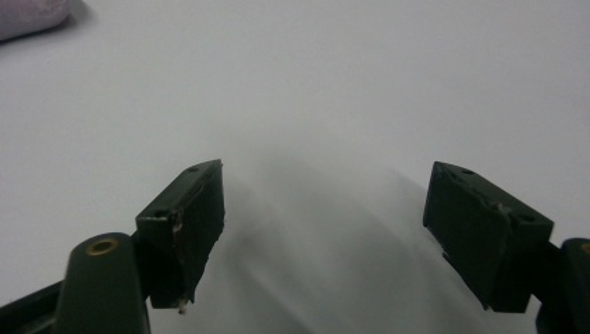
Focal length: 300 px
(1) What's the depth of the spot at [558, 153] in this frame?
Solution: around 16.2 cm
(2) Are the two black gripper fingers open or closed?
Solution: open
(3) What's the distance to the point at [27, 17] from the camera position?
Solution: around 18.8 cm
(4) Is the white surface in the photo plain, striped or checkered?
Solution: plain
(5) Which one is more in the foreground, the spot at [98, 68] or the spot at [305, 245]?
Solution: the spot at [305, 245]
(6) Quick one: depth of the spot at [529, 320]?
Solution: around 9.4 cm
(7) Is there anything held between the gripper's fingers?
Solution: no
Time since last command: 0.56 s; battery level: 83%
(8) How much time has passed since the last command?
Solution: 0.56 s
